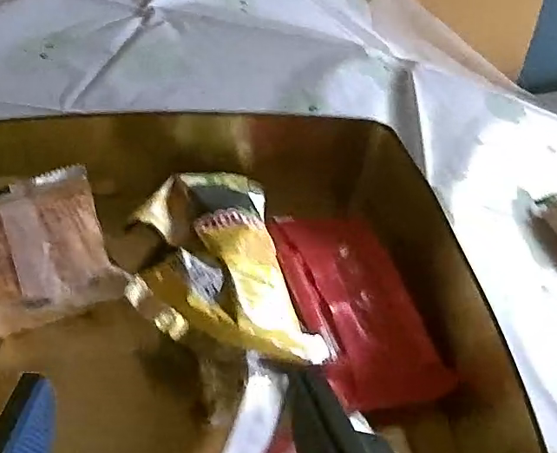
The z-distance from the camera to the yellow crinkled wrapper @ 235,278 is 0.20 m.
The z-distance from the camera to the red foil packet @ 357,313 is 0.23 m.
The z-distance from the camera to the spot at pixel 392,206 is 0.27 m.
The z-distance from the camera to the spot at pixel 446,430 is 0.21 m.
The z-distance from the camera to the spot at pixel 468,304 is 0.21 m.
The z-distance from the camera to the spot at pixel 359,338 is 0.22 m.
